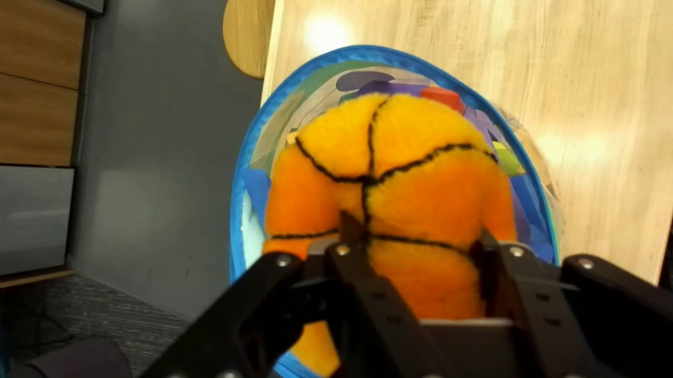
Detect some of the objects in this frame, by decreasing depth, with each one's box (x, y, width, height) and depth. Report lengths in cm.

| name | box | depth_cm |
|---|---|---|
| wooden cabinet | [0, 0, 86, 166] | 219.3 |
| blue fabric basket | [230, 46, 332, 331] | 35.6 |

